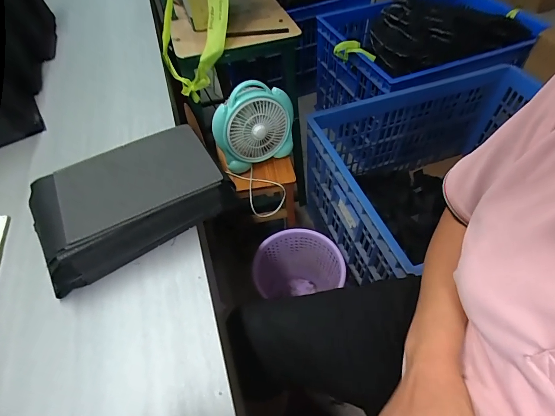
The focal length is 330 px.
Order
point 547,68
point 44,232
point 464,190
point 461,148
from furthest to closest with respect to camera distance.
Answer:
1. point 461,148
2. point 547,68
3. point 44,232
4. point 464,190

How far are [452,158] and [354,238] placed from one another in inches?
31.28

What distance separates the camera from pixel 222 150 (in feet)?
3.079

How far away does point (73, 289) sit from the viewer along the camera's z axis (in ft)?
1.490

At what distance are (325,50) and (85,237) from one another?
4.747 feet

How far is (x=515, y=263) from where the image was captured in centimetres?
23.1

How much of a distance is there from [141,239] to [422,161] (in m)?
1.365

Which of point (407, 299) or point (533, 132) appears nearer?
point (533, 132)

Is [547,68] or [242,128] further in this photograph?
[547,68]

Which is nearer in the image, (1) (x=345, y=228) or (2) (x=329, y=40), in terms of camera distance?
(1) (x=345, y=228)

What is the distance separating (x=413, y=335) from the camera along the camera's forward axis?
32.8 centimetres

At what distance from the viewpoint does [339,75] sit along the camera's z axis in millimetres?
1509

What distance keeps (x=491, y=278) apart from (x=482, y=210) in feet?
0.197

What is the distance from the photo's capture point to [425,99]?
1.160 meters

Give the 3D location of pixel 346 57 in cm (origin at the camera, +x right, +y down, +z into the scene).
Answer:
(27.8, -60.7, 132.1)

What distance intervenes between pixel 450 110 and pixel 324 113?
538 mm

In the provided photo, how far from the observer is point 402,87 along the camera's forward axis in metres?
1.123

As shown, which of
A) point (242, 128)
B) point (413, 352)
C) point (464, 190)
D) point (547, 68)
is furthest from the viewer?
point (547, 68)

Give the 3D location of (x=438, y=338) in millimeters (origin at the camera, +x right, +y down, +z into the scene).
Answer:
(158, 128, 321)

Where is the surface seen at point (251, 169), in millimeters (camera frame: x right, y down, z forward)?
(-78, -117, 992)

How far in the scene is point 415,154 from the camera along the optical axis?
1438 millimetres

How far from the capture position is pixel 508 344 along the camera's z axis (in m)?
0.229

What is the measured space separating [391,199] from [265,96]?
626 mm
